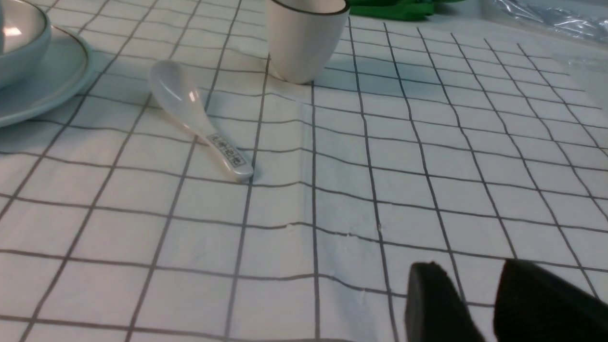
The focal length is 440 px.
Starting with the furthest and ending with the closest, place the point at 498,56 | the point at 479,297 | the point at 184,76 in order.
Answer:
1. the point at 498,56
2. the point at 184,76
3. the point at 479,297

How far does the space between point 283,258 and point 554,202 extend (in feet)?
0.78

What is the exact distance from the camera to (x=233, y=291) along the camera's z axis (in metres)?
0.25

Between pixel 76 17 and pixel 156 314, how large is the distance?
0.37 m

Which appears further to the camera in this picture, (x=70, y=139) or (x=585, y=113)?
(x=585, y=113)

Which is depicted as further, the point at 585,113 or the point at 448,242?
the point at 585,113

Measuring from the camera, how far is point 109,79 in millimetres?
395

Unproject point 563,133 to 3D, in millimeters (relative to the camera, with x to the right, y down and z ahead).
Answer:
(268, -39, 449)

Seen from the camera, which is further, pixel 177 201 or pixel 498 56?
pixel 498 56

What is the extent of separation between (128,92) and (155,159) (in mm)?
92

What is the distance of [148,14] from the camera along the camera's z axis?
50.2 centimetres

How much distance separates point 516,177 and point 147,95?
329 millimetres

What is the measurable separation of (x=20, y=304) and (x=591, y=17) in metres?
0.91

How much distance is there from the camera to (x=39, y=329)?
221mm

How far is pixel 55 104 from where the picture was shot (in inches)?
13.11

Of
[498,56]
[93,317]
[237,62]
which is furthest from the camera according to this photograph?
[498,56]

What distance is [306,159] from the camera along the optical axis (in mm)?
352

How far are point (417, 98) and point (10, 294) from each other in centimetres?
37.8

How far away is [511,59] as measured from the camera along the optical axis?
57.0 centimetres

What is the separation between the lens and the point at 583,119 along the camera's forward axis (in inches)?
18.73

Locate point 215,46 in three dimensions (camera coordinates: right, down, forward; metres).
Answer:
(-0.094, -0.132, 0.470)

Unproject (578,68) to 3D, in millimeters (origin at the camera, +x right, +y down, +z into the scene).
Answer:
(368, -137, 583)

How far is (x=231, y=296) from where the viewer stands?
0.823 ft
